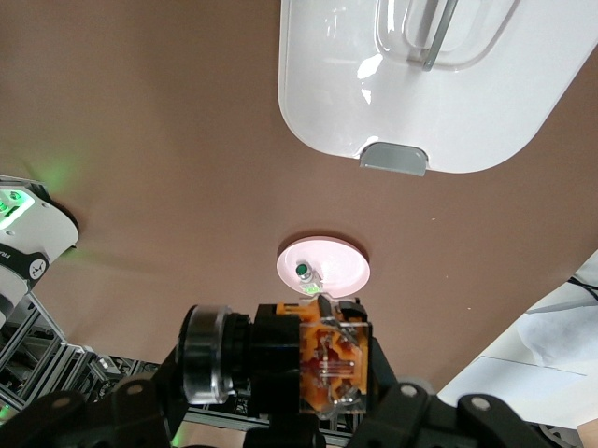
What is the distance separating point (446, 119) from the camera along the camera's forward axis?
0.323 m

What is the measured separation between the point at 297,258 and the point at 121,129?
0.376 metres

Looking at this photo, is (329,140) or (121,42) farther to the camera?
(121,42)

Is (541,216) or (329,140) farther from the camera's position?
(541,216)

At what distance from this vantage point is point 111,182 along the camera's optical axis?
631 millimetres

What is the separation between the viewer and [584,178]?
1.709ft

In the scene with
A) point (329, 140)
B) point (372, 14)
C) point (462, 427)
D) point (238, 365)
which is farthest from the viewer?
point (329, 140)

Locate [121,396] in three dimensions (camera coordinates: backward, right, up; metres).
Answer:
(-0.109, -0.054, -0.051)

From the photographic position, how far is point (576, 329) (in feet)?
2.542

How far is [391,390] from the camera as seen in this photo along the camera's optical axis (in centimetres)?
11.4

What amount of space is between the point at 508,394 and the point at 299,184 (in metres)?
0.974

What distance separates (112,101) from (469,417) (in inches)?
22.61

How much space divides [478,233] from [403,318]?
30.4 cm

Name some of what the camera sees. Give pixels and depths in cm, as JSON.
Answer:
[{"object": "switch", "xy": [322, 360], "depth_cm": 12.9}]

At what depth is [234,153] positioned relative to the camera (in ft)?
1.831

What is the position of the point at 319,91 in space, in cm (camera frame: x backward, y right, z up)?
(-31.9, 1.5, 12.1)

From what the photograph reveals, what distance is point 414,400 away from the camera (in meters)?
0.108

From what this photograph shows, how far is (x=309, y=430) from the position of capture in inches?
4.90
